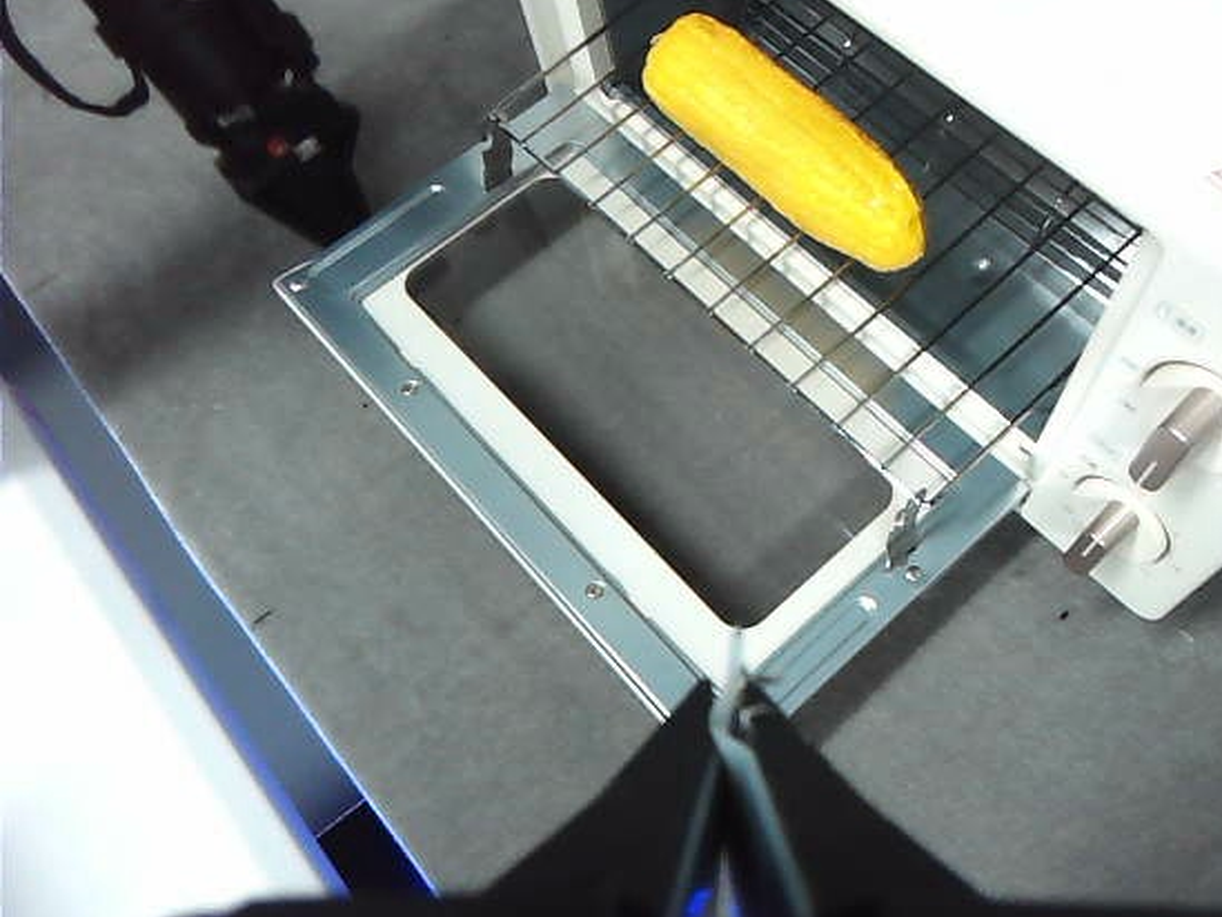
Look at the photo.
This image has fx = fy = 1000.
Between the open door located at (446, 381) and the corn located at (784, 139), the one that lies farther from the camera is the open door.
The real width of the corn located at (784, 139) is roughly 4.2 centimeters.
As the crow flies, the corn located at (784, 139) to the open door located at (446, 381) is 17.0 centimeters.
